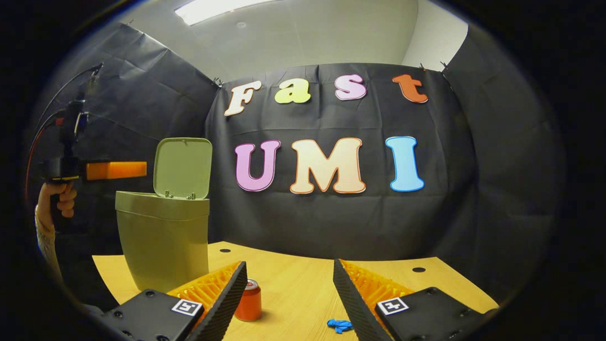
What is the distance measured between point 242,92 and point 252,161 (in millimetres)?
646

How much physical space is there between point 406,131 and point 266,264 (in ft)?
3.07

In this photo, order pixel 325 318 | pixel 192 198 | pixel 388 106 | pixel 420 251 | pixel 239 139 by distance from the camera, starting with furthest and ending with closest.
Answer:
pixel 239 139 → pixel 388 106 → pixel 420 251 → pixel 192 198 → pixel 325 318

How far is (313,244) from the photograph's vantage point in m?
0.79

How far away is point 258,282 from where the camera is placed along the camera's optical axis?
44.3cm

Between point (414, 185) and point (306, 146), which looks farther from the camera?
point (306, 146)

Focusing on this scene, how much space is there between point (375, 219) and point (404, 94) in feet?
2.60

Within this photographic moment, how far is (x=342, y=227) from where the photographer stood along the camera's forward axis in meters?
0.77

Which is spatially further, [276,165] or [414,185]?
[276,165]

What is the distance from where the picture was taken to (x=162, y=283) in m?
0.22

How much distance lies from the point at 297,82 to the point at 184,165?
3.086 ft

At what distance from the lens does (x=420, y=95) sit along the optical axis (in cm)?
81.1

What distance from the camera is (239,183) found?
99.6 cm

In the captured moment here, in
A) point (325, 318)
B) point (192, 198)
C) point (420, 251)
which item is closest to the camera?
point (325, 318)

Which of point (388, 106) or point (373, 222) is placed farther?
point (388, 106)

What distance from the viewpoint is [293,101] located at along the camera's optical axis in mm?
1031

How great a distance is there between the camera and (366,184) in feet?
2.57

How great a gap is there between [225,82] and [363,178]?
4.578 feet

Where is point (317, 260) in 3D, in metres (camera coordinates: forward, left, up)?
(0.710, -0.071, -0.440)

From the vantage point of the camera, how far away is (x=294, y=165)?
3.006 ft

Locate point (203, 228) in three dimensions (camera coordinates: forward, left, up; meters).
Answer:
(0.358, 0.230, -0.145)

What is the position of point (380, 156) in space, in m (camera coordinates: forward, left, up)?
(0.797, -0.357, 0.084)

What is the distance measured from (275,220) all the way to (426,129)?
94.1 centimetres
